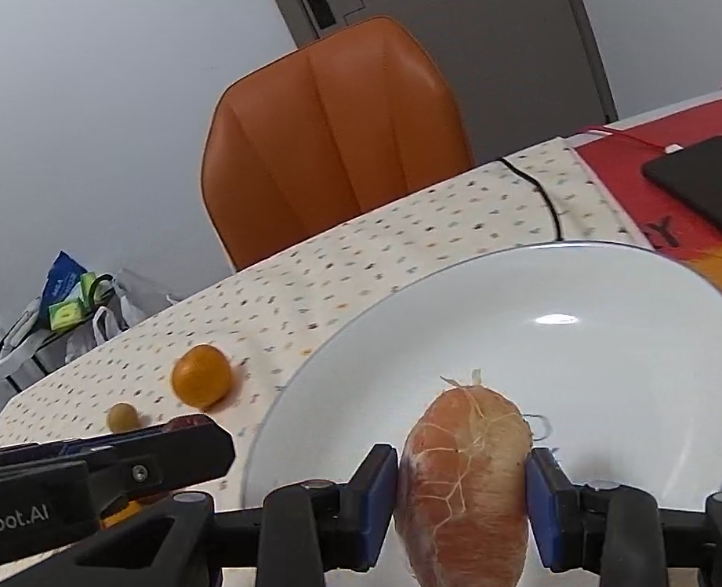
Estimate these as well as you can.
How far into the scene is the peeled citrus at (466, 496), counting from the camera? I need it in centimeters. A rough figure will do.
From the lens, the peeled citrus at (466, 496) is about 12 cm away.
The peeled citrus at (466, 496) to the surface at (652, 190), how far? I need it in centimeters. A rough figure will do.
The 3D distance between the peeled citrus at (466, 496) and the surface at (652, 190) comes to 33 cm.
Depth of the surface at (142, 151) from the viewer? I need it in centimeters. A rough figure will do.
The camera sees the surface at (142, 151) at a depth of 194 cm.
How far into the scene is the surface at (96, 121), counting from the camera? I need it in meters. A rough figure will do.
Measured from the camera, the surface at (96, 121) is 1.88 m away.
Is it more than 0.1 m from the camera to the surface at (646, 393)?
Yes.
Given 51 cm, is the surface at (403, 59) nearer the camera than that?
No.
